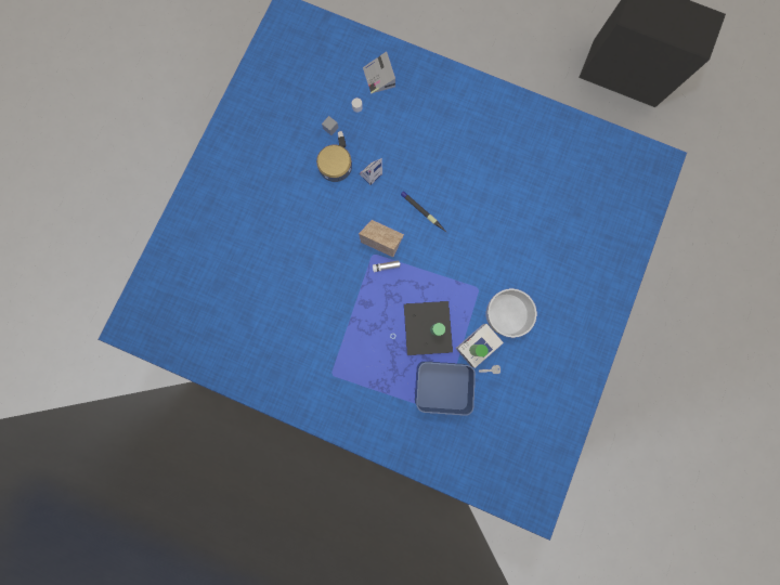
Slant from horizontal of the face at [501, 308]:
0 deg
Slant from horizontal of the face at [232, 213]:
0 deg
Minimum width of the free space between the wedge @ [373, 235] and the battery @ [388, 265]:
1 centimeter
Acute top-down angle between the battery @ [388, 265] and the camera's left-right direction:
10 deg
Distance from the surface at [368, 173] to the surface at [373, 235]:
15 centimeters
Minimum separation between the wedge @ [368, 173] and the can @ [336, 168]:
2 centimeters
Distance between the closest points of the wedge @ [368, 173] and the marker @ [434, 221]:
7 centimeters
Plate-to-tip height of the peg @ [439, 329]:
6 centimeters
